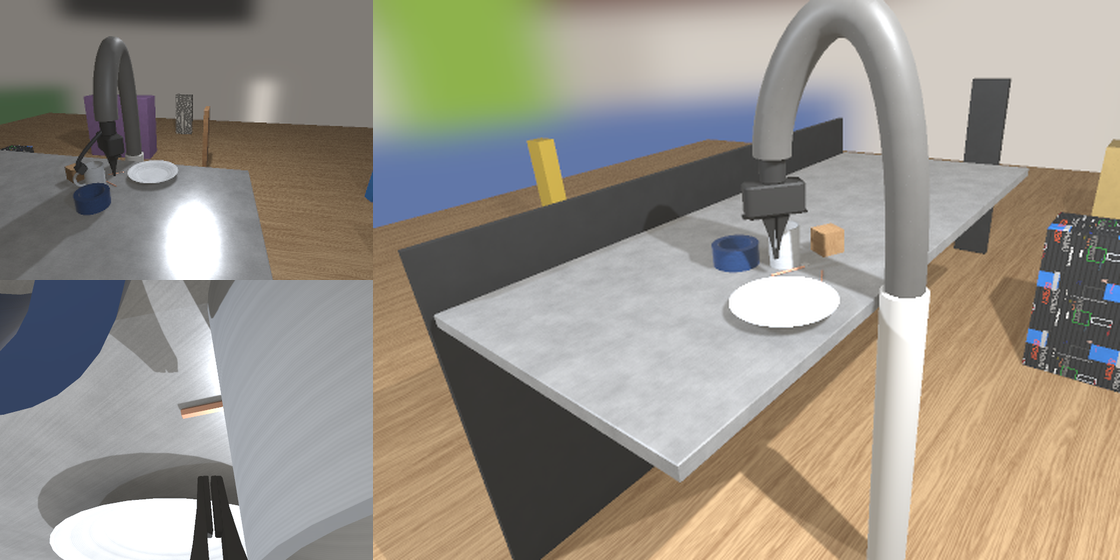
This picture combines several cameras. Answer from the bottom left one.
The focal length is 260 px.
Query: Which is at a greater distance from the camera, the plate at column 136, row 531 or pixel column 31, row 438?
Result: The plate at column 136, row 531.
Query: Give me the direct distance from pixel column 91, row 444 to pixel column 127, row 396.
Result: 4.6 centimeters.
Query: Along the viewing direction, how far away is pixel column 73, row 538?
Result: 22.0 centimeters.
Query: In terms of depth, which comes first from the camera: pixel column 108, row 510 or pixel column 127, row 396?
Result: Pixel column 127, row 396.
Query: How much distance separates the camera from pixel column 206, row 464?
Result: 17.3 centimeters.
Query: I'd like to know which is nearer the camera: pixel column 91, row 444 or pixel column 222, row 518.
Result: Pixel column 222, row 518.
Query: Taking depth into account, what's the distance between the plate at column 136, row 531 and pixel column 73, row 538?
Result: 5.5 centimeters.
